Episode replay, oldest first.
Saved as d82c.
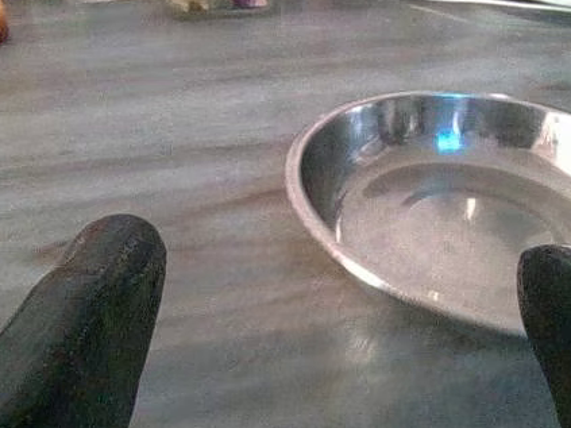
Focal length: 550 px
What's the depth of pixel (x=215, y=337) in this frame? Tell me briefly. Close to 17.5 cm.
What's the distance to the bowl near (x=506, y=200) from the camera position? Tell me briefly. The depth is 23.3 cm.
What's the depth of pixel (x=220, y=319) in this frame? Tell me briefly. 18.1 cm or so.
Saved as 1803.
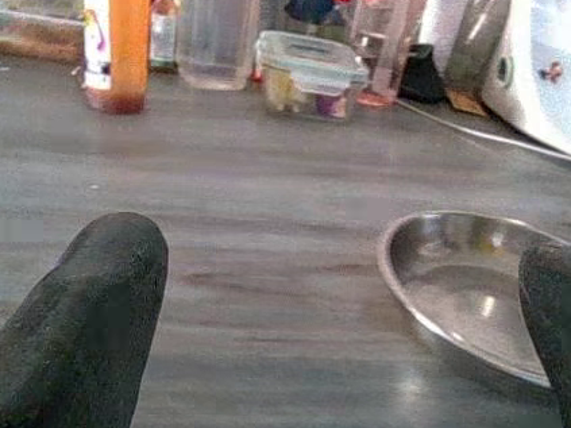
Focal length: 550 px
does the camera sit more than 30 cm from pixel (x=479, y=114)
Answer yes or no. yes
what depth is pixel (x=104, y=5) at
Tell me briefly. Around 43.7 cm.
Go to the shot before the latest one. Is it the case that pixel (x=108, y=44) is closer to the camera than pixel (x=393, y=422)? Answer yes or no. no
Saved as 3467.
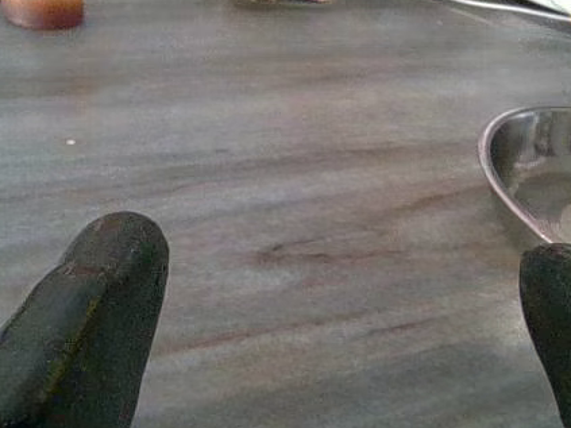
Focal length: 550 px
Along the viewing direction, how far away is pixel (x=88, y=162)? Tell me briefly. 24.6 cm, roughly.
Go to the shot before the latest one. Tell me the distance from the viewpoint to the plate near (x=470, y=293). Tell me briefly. I'd say 30.4 cm.
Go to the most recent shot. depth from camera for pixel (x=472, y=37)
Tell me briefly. It's about 45.9 cm away.
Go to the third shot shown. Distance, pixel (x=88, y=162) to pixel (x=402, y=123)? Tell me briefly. That's roughly 17.1 cm.
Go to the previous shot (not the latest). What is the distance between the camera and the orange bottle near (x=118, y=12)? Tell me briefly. About 44.1 cm from the camera.
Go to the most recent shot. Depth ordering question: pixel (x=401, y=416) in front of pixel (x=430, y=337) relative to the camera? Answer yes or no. yes
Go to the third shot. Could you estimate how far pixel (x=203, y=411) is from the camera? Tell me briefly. It's 15.5 cm away.
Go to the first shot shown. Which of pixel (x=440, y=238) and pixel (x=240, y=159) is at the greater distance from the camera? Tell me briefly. Pixel (x=240, y=159).
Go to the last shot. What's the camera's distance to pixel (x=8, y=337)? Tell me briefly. It's 6.6 cm away.
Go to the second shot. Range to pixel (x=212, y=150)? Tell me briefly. Close to 44.7 cm.
